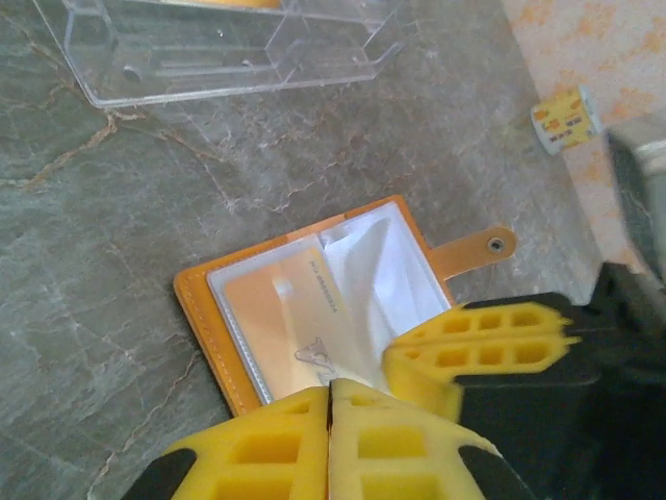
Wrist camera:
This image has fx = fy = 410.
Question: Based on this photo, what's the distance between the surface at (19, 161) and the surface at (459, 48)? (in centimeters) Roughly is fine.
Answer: 43

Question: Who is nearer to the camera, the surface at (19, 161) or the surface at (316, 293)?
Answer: surface at (19, 161)

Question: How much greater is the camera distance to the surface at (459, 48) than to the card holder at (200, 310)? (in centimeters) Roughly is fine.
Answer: 29

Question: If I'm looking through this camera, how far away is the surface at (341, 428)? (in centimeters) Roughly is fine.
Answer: 7

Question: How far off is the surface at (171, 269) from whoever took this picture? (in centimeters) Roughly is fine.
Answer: 14

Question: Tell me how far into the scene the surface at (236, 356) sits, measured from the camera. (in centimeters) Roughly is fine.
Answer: 15

